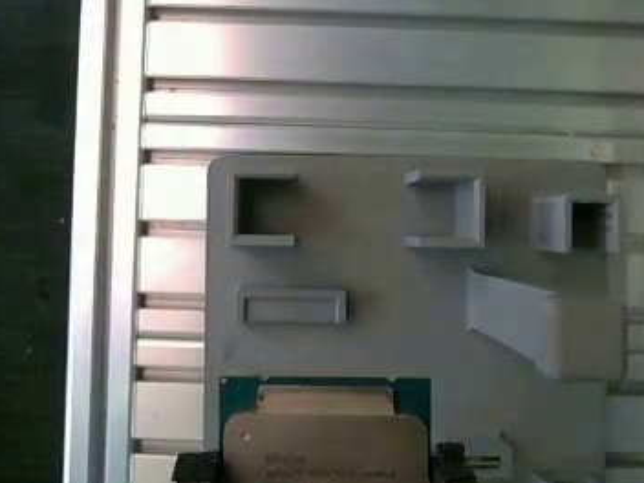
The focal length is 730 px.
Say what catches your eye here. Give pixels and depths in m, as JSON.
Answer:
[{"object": "grey holder plate", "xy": [394, 319], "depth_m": 0.400}]

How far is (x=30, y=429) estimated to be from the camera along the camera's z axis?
123.8cm

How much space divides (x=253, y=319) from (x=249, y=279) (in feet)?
0.074

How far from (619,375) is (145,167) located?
258 mm

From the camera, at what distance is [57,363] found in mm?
1240

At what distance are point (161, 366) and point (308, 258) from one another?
3.99 inches

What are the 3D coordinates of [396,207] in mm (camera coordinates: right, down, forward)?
(40, -19, 398)

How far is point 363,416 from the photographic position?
0.155 metres

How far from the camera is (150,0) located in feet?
1.291

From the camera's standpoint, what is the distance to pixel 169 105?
397 millimetres

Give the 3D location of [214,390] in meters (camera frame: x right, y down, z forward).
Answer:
(-0.058, 0.080, 0.396)

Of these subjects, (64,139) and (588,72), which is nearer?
(588,72)

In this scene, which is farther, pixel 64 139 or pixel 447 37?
pixel 64 139

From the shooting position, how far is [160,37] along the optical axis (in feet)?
1.294

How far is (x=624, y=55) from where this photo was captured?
409mm

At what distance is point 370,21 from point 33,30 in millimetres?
1013

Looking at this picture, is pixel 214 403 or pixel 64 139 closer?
pixel 214 403

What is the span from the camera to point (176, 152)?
401 mm
